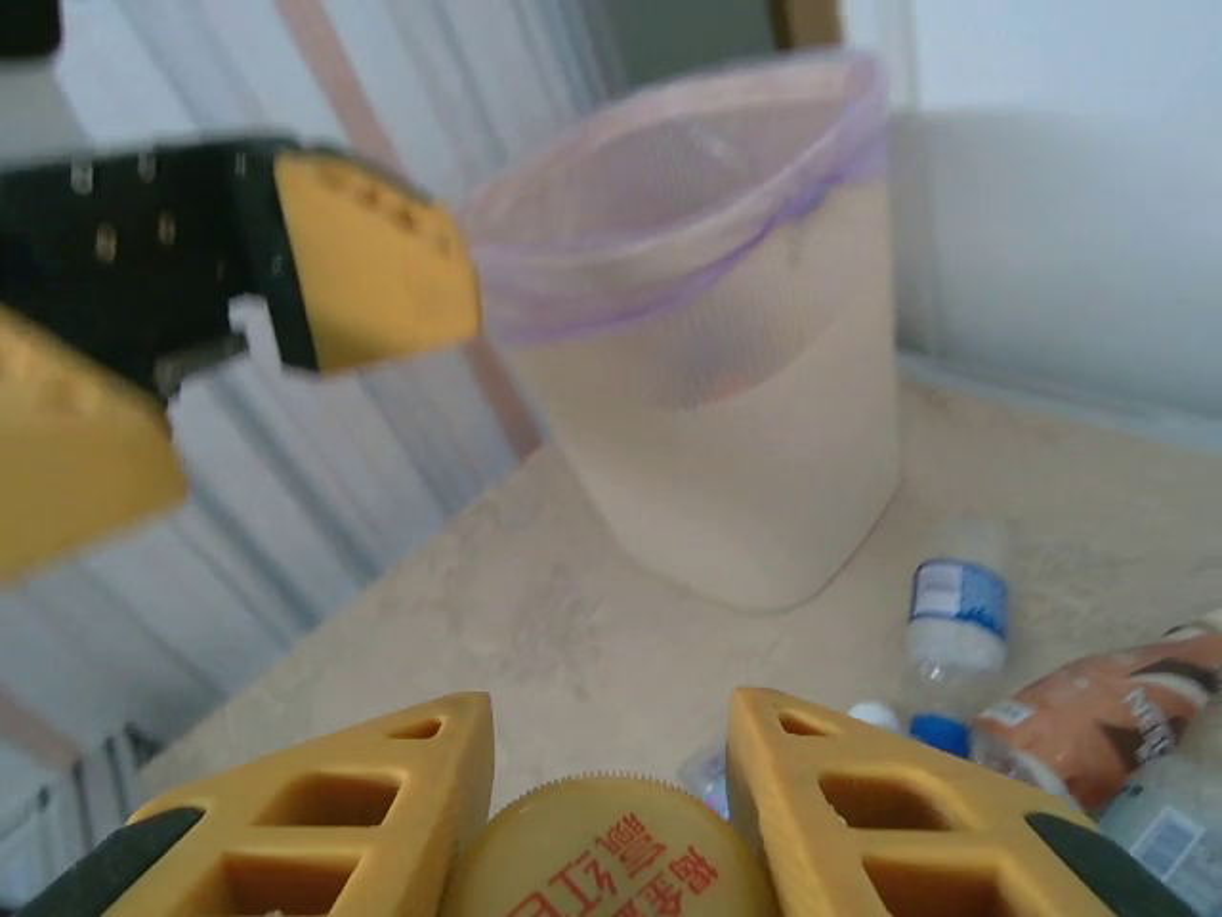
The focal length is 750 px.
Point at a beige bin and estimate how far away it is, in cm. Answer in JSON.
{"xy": [684, 266], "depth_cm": 35.3}
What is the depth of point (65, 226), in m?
0.16
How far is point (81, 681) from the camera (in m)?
0.66
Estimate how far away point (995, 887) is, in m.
0.06
